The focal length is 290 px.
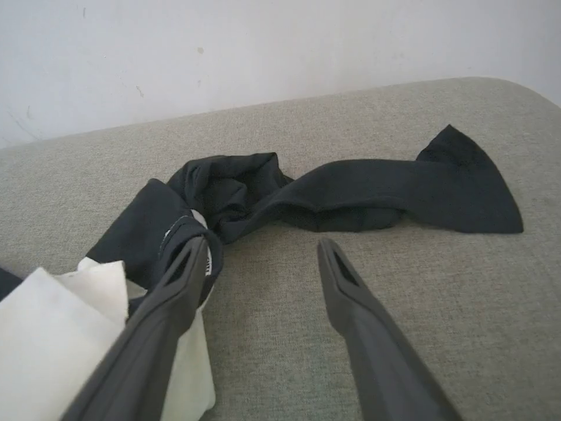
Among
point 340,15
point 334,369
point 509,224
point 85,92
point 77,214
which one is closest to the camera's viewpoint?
point 334,369

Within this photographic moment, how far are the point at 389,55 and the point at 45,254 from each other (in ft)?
1.654

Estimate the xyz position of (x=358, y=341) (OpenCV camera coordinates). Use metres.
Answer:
(0.020, 0.034, 0.077)

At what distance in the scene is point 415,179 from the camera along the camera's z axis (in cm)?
21.5

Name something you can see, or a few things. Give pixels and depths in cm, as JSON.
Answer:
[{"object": "white wall", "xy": [265, 52], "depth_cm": 44.2}]

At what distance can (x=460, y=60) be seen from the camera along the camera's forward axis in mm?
458

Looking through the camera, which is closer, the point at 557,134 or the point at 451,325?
the point at 451,325

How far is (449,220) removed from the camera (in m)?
0.205

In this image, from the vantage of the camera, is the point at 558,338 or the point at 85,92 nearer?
the point at 558,338

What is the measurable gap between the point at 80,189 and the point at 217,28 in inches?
11.86

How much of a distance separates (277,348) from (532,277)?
160mm

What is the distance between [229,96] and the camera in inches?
19.29

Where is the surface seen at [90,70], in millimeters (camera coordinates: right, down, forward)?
(-312, -230, 449)

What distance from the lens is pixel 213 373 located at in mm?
158

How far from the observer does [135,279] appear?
0.180m

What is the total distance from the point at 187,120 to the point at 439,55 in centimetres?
39.3

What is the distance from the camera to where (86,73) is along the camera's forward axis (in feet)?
1.482

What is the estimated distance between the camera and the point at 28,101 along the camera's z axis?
48.2 centimetres
